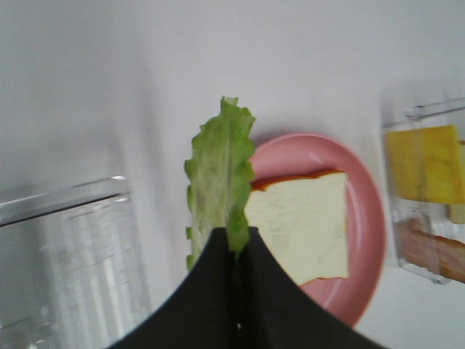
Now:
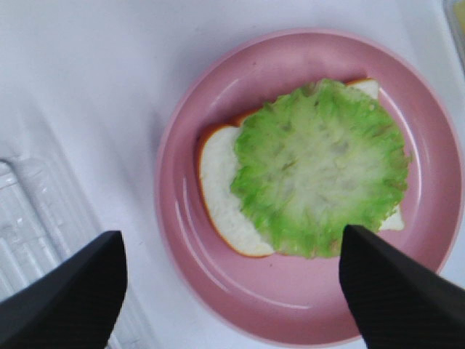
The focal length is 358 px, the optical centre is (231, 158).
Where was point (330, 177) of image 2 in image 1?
[317, 236]
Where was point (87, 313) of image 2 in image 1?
on the gripper
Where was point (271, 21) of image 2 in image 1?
[284, 121]
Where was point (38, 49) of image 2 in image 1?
[128, 110]
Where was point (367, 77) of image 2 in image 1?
[338, 170]
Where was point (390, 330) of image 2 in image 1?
on the gripper
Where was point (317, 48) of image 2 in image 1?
[315, 146]
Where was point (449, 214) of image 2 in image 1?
[379, 269]
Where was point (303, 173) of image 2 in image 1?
[302, 230]
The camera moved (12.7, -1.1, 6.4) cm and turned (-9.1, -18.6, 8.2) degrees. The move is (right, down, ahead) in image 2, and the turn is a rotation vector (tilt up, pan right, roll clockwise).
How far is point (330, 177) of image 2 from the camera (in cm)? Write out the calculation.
Same point in image 1: (317, 236)
Lens distortion: small
With the camera's turn undone = (317, 236) rotated by (9.1, 18.6, -8.2) degrees = (460, 161)
Parallax in x = 460 - 330 = 130 px
Pixels from centre = 460 - 231 = 229 px
Depth = (focal length × move right - pixels from centre × move ahead) / parallax = (358 × 12.7 - 229 × 6.4) / 130 = (4546.6 - 1465.6) / 130 = 3081 / 130 = 23.7 cm
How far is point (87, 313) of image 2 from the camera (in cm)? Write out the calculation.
Same point in image 1: it moves with the camera, so can't triangulate
Estimated depth ≈ 9.1 cm
